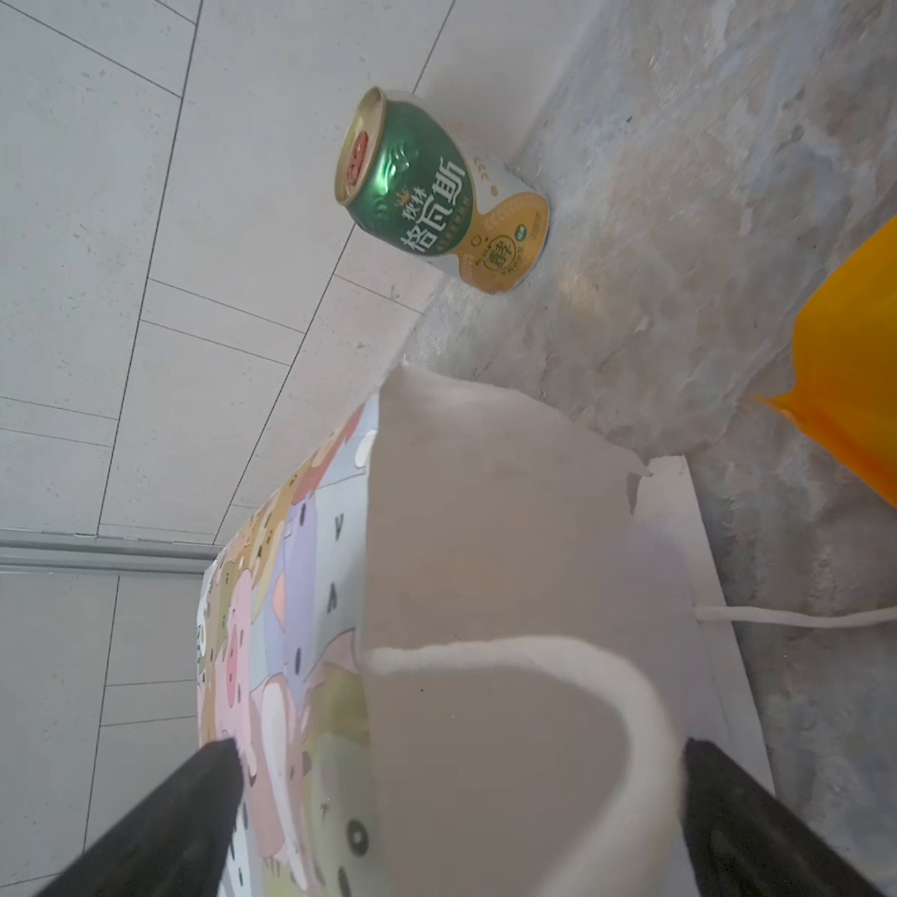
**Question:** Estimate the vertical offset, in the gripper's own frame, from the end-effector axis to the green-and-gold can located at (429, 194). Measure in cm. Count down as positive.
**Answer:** -9.3

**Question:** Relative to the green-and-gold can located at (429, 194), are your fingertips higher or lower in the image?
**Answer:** lower

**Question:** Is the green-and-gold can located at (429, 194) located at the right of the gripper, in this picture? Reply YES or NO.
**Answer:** NO

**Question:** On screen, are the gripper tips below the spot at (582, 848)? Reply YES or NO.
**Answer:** NO

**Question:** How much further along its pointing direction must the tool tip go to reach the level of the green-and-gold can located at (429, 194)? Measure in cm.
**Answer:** 22.7

